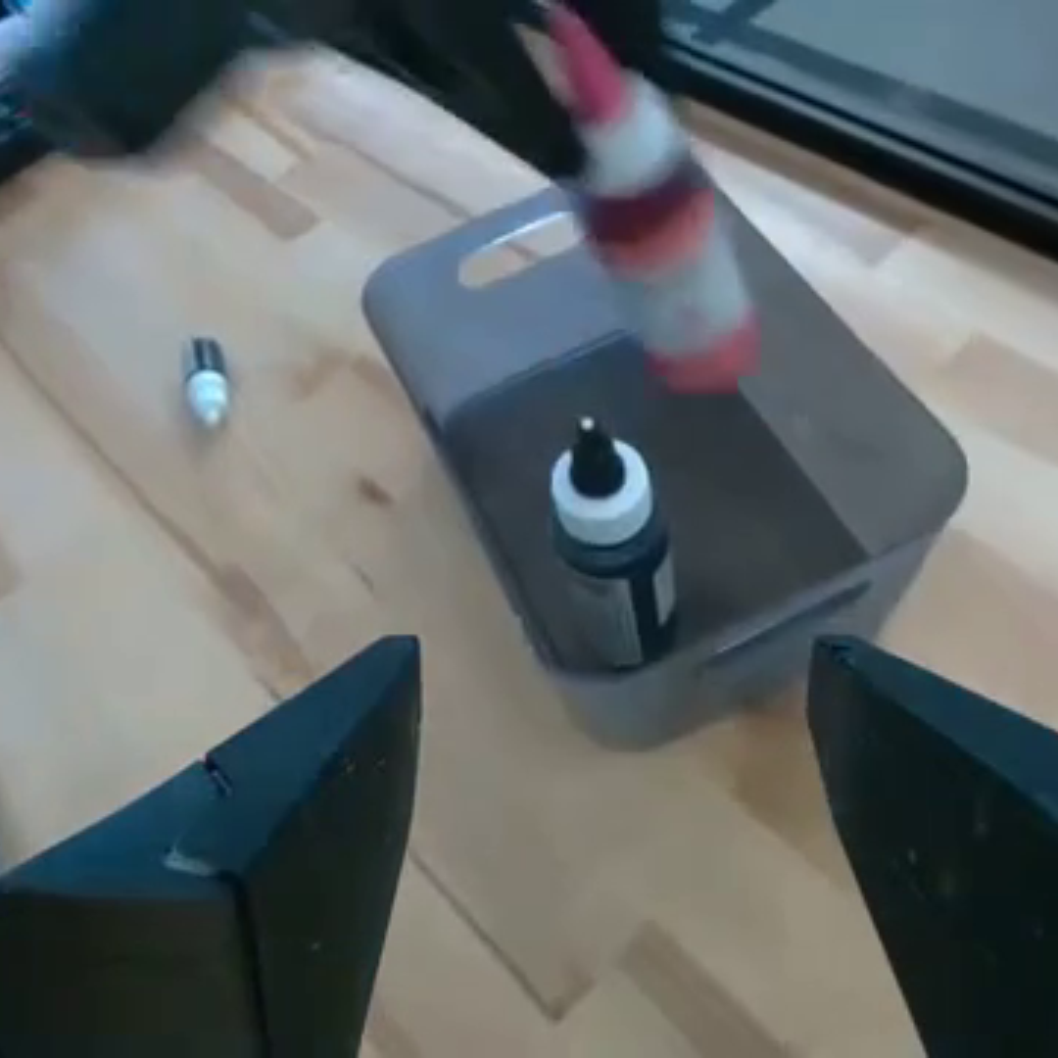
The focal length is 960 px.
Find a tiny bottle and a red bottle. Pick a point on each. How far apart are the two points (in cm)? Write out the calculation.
Tiny bottle: pixel (612, 530), depth ≈ 26.7 cm
Red bottle: pixel (645, 195), depth ≈ 23.3 cm
Offset across the image ≈ 8.2 cm
Depth offset = 26.7 − 23.3 = 3.4 cm
Total distance = √(offset across the image² + depth offset²) = √(8.2² + 3.4²) = 8.9 cm
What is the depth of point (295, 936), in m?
0.065
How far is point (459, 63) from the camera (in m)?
0.197
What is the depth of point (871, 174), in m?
0.458
